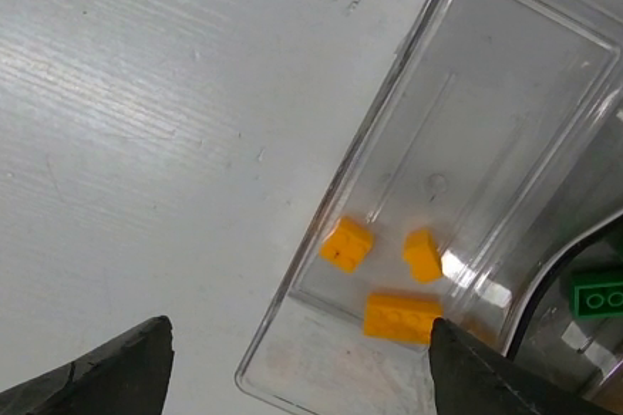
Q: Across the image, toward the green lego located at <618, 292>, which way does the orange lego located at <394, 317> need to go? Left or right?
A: right
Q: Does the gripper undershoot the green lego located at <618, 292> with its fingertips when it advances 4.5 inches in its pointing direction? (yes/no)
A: no
